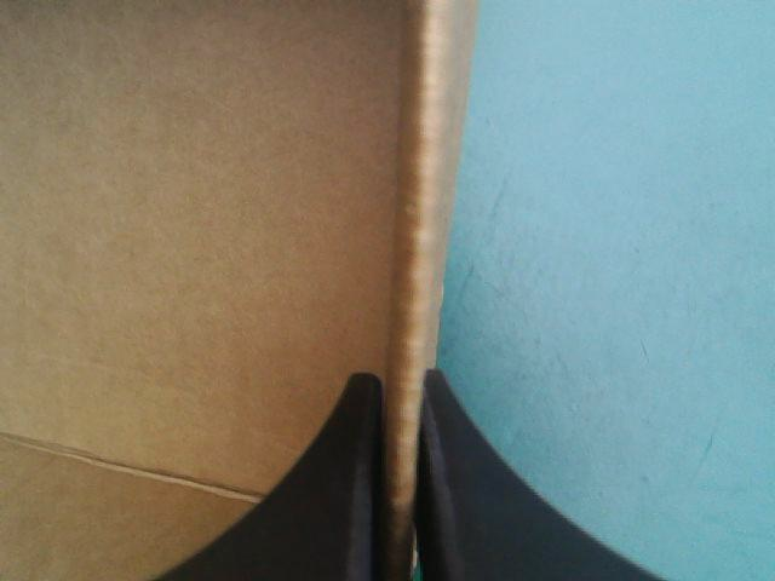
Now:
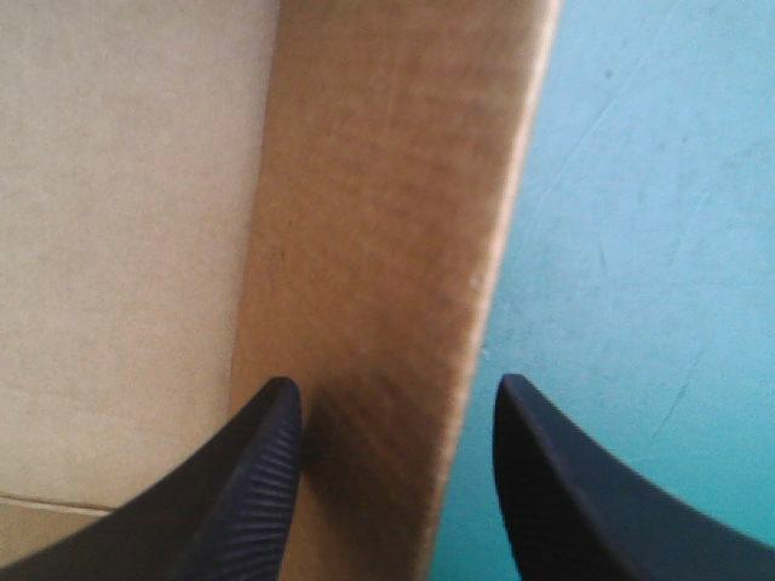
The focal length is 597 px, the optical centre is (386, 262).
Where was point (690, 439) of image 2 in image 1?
[717, 482]
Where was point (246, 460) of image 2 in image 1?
on the gripper
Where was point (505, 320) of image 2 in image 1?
[582, 385]
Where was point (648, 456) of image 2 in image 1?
[687, 493]
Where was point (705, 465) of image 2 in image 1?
[730, 504]
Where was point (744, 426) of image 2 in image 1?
[754, 475]
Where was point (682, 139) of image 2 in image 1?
[684, 281]
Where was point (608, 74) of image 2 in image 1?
[636, 243]
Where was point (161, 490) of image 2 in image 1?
on the gripper
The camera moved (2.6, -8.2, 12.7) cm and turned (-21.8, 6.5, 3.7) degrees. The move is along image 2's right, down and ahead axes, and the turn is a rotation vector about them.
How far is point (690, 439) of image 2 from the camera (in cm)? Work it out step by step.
Same point in image 1: (717, 482)
Lens distortion: small
With the camera's turn undone = (717, 482) rotated by (21.8, -6.5, -3.7) degrees = (623, 223)
Disparity in y = 223 − 439 = -216 px
Pixels from centre = 223 − 262 = -39 px
Depth = (focal length × move down − pixels from centre × move ahead) ÷ disparity = (597 × (-8.2) − (-39) × 12.7) ÷ (-216) = (-4895.4 − (-495.3)) ÷ (-216) = -4400.1 ÷ (-216) = 20.4 cm
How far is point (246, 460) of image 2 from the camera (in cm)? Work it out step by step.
Same point in image 1: it moves with the camera, so can't triangulate
Estimated depth ≈ 8.7 cm
